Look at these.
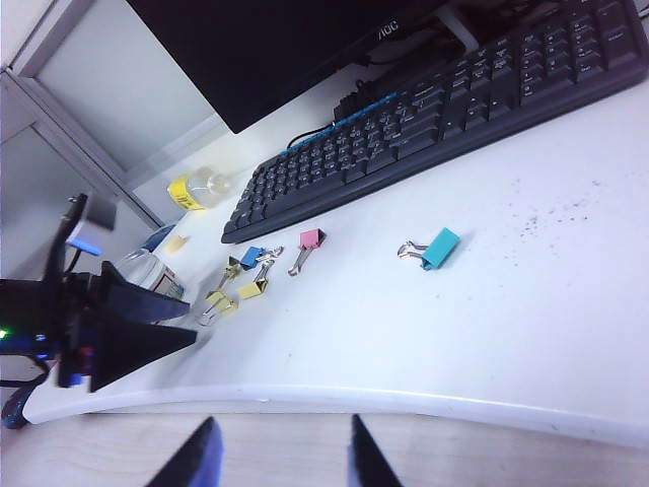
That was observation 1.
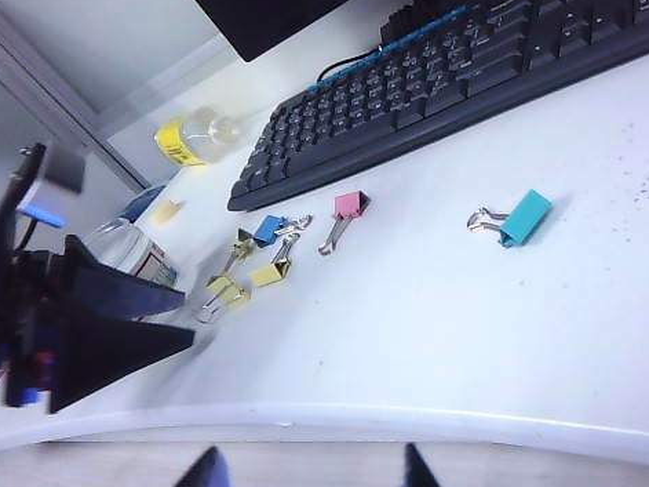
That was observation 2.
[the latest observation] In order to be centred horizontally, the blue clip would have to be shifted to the left.
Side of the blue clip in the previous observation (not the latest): right.
